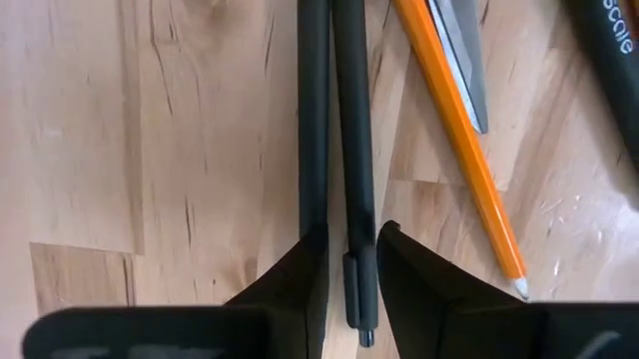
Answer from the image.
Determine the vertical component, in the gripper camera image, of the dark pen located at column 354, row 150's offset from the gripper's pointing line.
That's 0.028 metres up, gripper frame.
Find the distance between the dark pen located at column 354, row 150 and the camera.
I'd say 0.106 metres.
